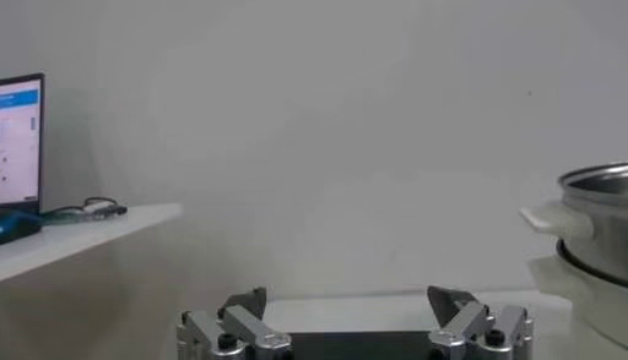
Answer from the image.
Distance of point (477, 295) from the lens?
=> Somewhere near 25.9 inches.
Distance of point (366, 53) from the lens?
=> Somewhere near 26.7 inches.
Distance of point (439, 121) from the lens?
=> Somewhere near 26.1 inches.
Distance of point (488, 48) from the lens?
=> Somewhere near 25.0 inches.
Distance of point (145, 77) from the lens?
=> Somewhere near 30.5 inches.
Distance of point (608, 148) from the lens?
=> Somewhere near 24.0 inches.
